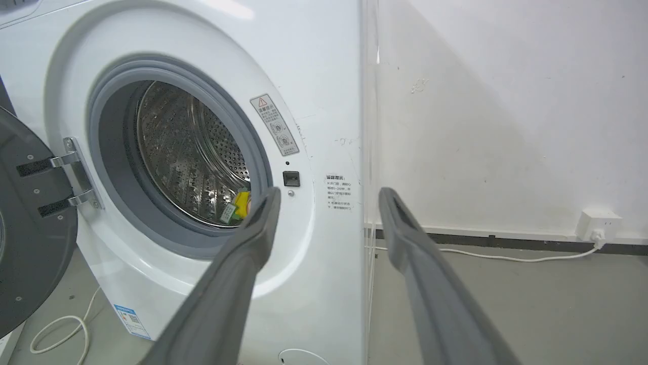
* **closer to camera (pixel (115,325) vs pixel (89,40)):** pixel (89,40)
* **closer to camera (pixel (96,149) vs pixel (382,96)):** pixel (96,149)
* **estimated depth of pixel (447,231):** 33.7 inches
